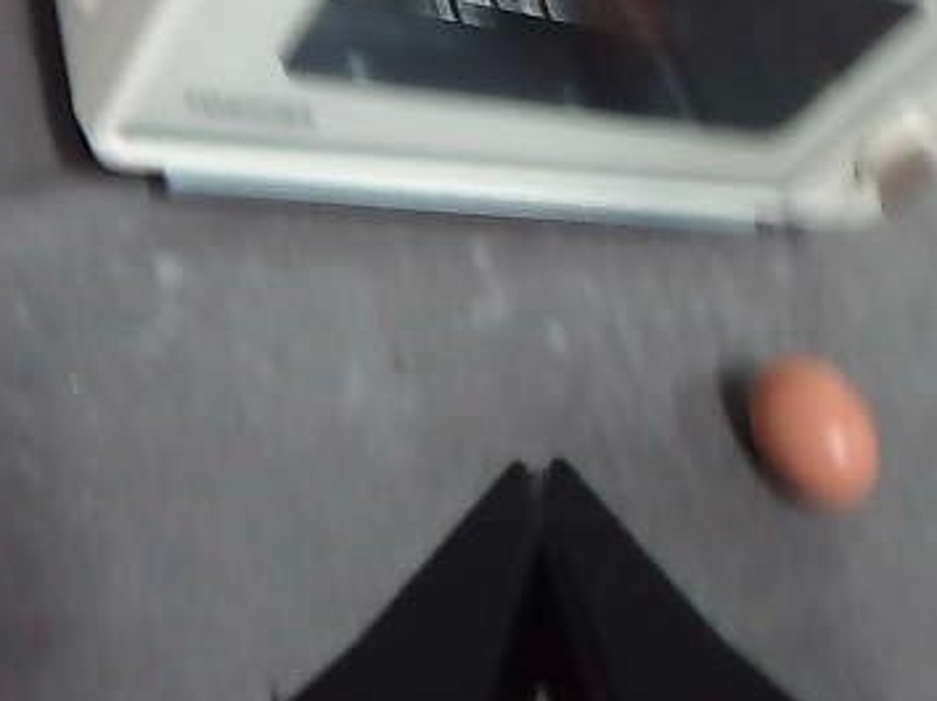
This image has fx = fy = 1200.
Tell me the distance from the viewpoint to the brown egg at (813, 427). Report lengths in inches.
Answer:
18 in.
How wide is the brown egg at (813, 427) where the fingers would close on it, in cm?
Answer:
5 cm.
